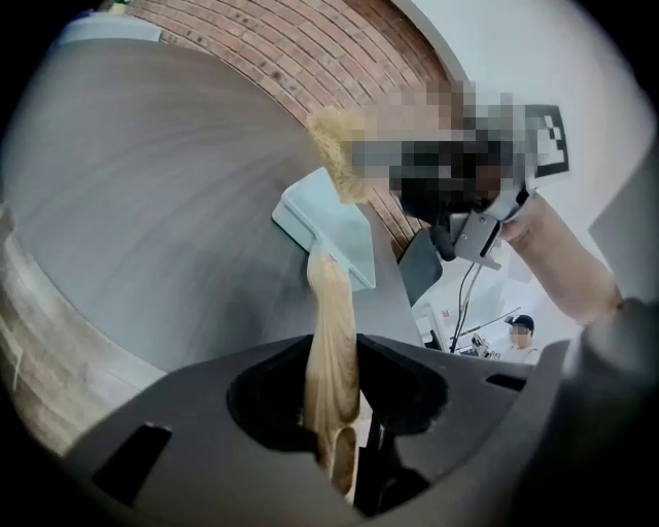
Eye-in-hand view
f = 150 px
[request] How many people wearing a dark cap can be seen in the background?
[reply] Just one
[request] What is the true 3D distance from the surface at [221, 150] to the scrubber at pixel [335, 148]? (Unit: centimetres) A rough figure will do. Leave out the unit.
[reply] 13
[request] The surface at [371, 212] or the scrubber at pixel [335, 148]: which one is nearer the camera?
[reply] scrubber at pixel [335, 148]
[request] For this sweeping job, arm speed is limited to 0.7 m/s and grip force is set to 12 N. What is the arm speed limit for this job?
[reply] The arm speed is limited to 0.7 m/s.
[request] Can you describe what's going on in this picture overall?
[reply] A gripper holds a pale blue, dustpan-like tool by its wooden handle over a grey tabletop, with yellowish bristles right beside it. A second gripper device and a bare arm are on the right, partly hidden by pixelation. Brickwork and a person in a dark cap can be seen in the background.
